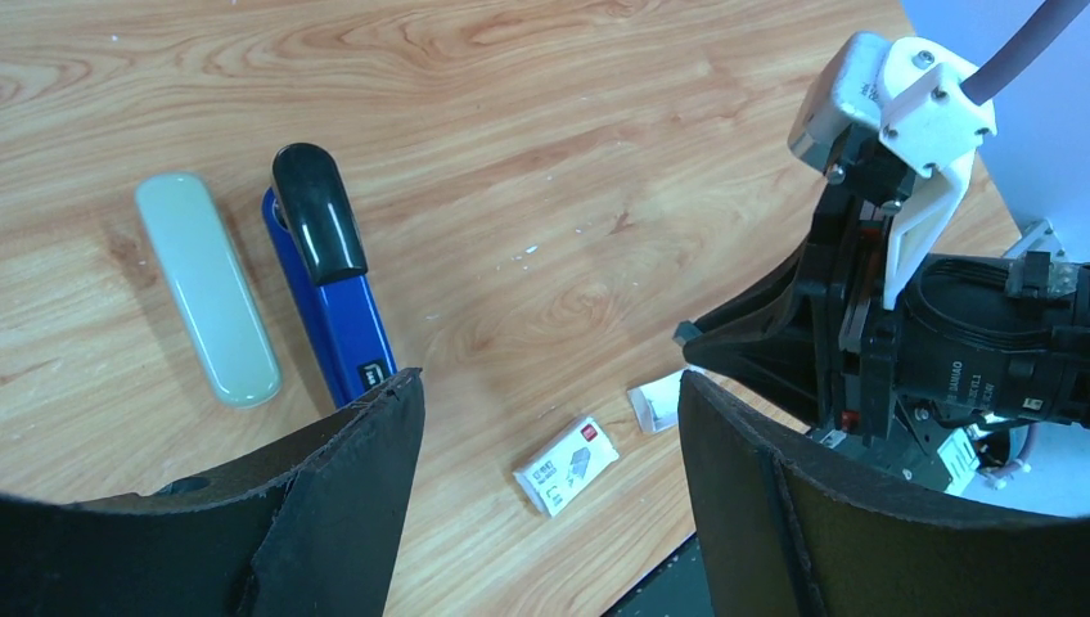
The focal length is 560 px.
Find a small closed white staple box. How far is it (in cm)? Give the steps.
Pixel: (567, 464)
Endpoints: (529, 498), (607, 434)
Span in pixels = √((607 - 529)² + (498 - 434)²) = 101 px
Physical span ≈ 5.8 cm
Depth = focal length · physical span / span in pixels = 560 · 5.8 / 101 = 32.2 cm
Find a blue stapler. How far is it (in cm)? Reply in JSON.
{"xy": [337, 306], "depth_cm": 25.0}
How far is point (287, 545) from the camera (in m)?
0.072
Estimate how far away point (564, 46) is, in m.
0.404
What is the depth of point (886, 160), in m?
0.150
